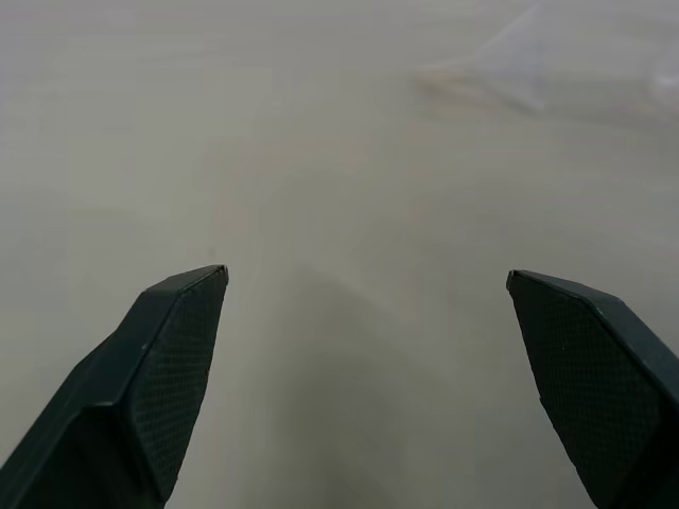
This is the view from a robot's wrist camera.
1. Tell me how far into the scene point (665, 387) sits, measured from the camera.
[1] 6cm
[2] 3cm
1
2. Estimate the distance between the camera and point (207, 356).
[1] 9cm
[2] 16cm
1
3. How far do you reckon point (627, 491) is from point (185, 441)?
[1] 7cm
[2] 4cm
[3] 14cm
1
4. Depth of point (375, 310) from the viewer?
[1] 8cm
[2] 5cm
[3] 3cm
[4] 13cm
4
5. Taking depth into account, what's the distance between point (665, 387) and point (375, 310)?
[1] 4cm
[2] 8cm
2
6. Give me the direct distance from point (577, 399) to point (207, 356).
[1] 7cm
[2] 2cm
[3] 1cm
[4] 4cm
1
7. Range to point (624, 401)?
[1] 6cm
[2] 4cm
[3] 3cm
[4] 10cm
1
